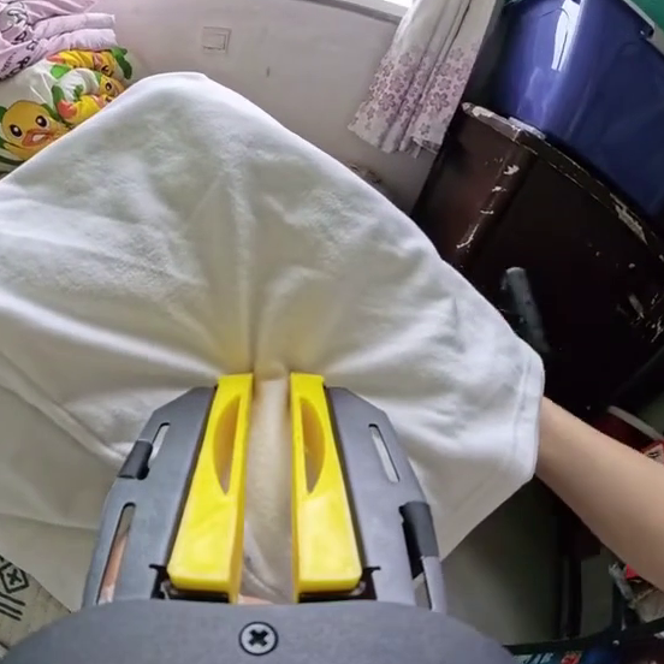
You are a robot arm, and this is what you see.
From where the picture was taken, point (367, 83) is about 93.8 cm away.
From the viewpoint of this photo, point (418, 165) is 107.2 cm away.
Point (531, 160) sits 50.7 cm from the camera.
